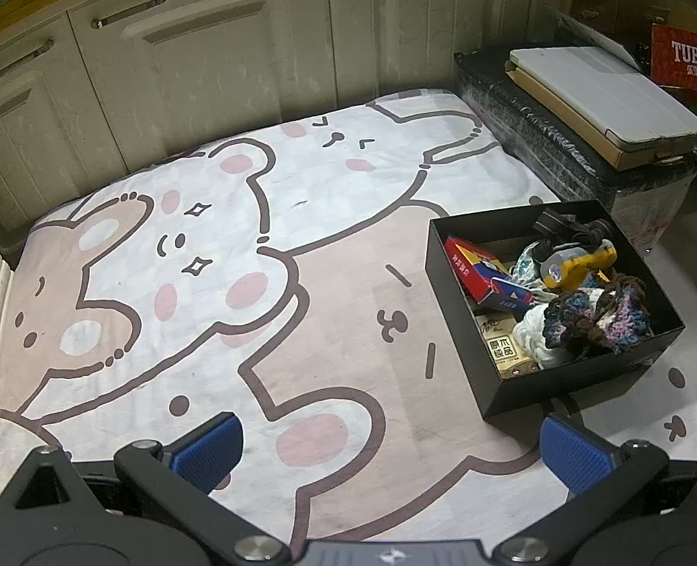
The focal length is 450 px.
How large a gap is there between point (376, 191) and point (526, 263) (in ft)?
0.70

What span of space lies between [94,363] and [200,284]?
0.496ft

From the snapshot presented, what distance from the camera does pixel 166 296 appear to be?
475mm

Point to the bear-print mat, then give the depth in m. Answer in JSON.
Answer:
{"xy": [223, 258], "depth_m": 0.500}

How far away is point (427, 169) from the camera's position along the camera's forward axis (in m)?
0.57

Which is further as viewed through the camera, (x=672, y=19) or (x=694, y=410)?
(x=672, y=19)

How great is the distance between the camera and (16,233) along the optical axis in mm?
610

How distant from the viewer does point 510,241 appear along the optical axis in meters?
0.46

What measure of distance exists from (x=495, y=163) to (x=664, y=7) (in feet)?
2.02

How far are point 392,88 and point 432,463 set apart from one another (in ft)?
1.94

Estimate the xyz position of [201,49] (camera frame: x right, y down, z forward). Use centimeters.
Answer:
(-21.1, -32.9, 54.9)

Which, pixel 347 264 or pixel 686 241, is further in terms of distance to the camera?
pixel 686 241

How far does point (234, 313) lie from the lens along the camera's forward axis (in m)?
0.45

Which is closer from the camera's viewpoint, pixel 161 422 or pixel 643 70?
pixel 161 422

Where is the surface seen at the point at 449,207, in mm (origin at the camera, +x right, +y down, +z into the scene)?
(119, -91, 522)

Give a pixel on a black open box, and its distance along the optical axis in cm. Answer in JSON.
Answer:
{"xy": [538, 385], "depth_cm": 33.4}

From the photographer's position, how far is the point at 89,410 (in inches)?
15.59

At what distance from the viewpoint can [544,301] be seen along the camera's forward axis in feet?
1.31

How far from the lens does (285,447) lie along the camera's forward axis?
14.15 inches
